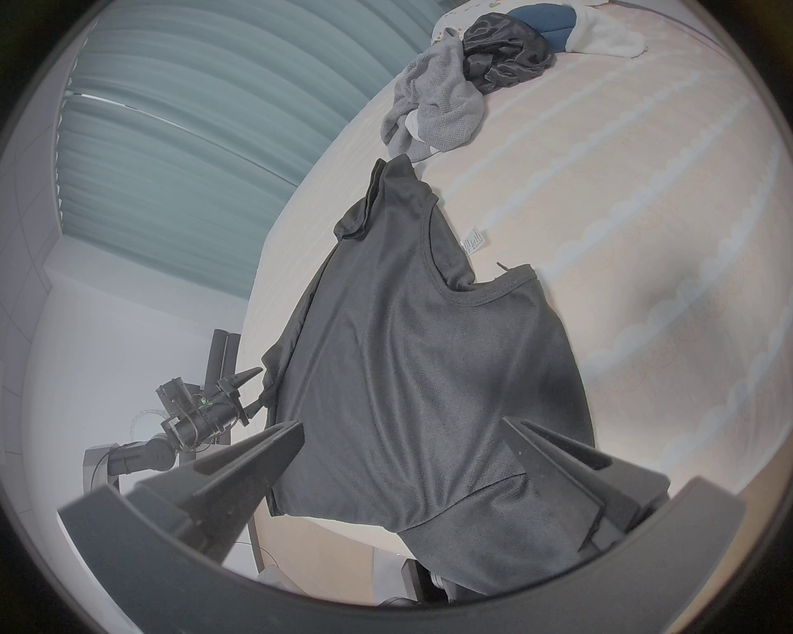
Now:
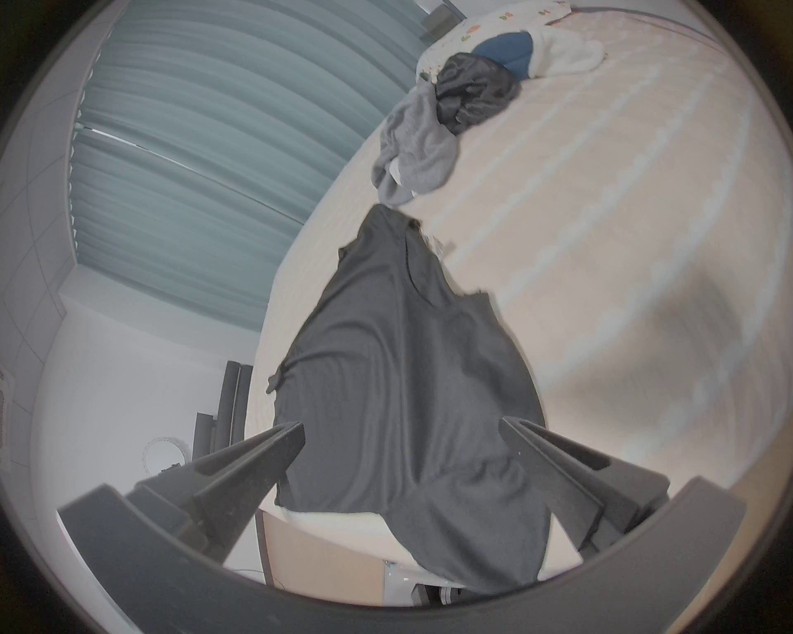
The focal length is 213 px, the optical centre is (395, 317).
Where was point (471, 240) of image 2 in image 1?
[506, 204]
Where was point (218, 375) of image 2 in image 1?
[205, 345]
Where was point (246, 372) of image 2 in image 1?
[233, 342]
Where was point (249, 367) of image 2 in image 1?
[237, 335]
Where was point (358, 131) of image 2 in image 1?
[365, 92]
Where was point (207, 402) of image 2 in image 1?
[195, 371]
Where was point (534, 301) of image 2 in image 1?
[583, 281]
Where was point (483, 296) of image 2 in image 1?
[522, 269]
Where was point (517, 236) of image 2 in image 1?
[562, 205]
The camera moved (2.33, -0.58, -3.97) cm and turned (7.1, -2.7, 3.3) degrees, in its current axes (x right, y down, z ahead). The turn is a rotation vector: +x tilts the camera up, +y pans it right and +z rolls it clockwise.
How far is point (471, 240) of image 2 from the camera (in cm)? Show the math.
In image 1: (506, 204)
Lens distortion: too large to triangulate
Depth: about 22.2 cm
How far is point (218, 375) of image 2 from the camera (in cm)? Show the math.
In image 1: (205, 345)
Lens distortion: too large to triangulate
Depth: about 189.5 cm
